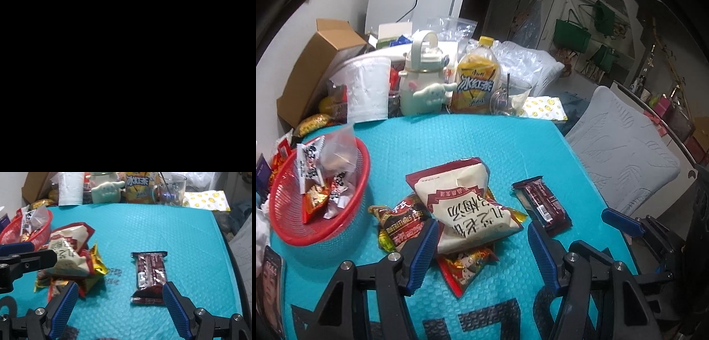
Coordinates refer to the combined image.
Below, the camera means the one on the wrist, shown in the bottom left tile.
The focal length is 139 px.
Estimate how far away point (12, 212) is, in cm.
46.1
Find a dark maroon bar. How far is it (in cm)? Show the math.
Location: (150, 274)
Endpoints: (136, 277), (166, 278)
Size in the image = √((166 − 136)² + (278 − 277)²) = 30 px
Real size ≈ 4.7 cm
Distance = focal length × real size ÷ size in the image = 139 × 4.7 ÷ 30 = 21.8 cm
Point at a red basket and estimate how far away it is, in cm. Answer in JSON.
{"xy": [42, 231], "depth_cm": 28.1}
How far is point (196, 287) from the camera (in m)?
0.204
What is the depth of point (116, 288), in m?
0.224
